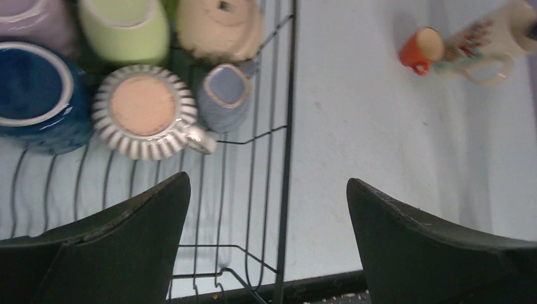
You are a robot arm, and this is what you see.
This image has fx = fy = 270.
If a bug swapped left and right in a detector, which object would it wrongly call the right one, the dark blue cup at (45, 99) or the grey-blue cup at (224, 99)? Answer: the dark blue cup
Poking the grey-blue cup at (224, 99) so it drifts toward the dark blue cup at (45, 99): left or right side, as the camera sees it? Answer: right
